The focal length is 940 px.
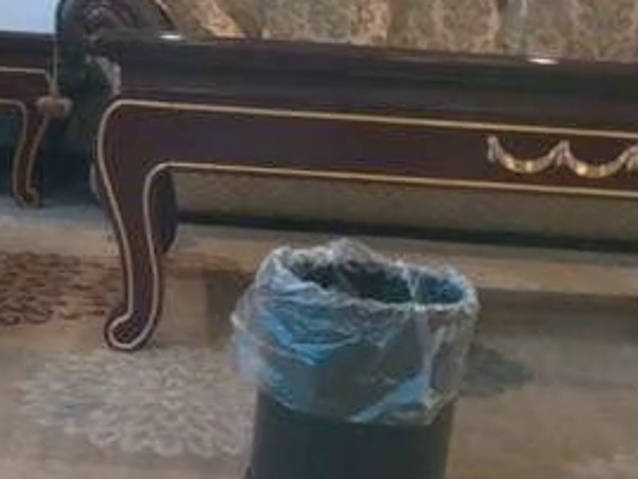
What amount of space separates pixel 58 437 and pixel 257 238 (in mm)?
1444

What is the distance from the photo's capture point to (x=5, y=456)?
42.78 inches

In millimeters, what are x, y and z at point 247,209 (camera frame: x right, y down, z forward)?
(-207, -83, 2696)

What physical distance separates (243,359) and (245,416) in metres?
0.318

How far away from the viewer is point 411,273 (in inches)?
43.95

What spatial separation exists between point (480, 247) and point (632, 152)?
1208 millimetres

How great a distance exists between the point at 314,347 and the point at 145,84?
672 millimetres

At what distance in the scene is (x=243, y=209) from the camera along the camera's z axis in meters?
2.694

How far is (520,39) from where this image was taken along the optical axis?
10.670 ft

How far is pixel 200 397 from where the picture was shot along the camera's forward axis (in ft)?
4.493

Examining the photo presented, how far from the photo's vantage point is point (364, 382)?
947 mm

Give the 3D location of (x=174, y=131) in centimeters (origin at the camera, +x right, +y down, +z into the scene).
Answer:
(-23.0, -17.0, 148.2)

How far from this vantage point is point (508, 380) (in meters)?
1.608

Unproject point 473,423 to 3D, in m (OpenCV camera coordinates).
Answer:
(0.217, 0.266, 1.380)

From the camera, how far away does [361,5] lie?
122.77 inches

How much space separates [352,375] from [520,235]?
6.527 feet

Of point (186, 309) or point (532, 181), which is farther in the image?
point (186, 309)

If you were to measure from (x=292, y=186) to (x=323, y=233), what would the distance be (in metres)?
0.188

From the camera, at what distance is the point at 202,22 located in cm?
268.6
